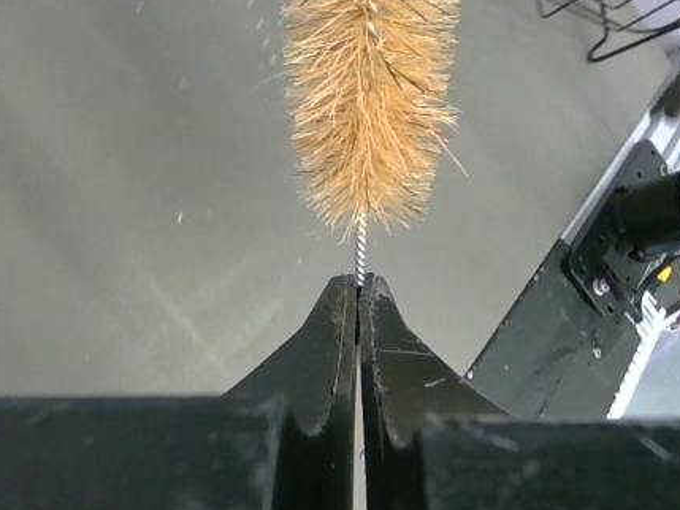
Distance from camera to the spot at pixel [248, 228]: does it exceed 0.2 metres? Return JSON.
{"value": true}
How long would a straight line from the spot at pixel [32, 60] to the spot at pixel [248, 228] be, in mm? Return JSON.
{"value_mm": 137}
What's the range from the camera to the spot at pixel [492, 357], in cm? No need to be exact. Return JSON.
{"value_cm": 42}
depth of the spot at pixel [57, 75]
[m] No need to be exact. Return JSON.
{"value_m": 0.31}
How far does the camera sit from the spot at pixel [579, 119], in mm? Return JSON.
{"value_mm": 540}
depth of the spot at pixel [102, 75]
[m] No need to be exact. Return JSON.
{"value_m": 0.32}
